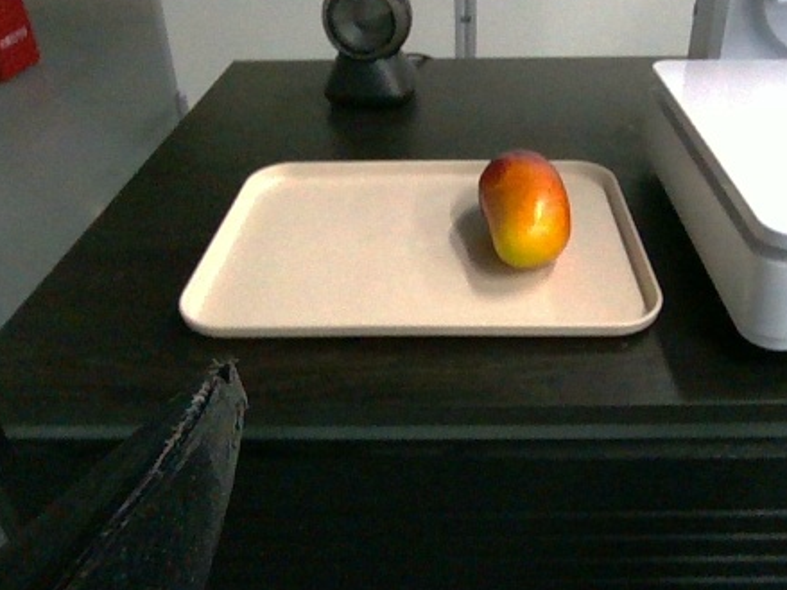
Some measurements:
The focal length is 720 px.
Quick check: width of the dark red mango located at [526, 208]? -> Around 6 cm across.
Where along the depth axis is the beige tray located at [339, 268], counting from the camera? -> The depth is 50 cm.
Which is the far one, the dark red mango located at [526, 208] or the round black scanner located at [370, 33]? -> The round black scanner, I'd say.
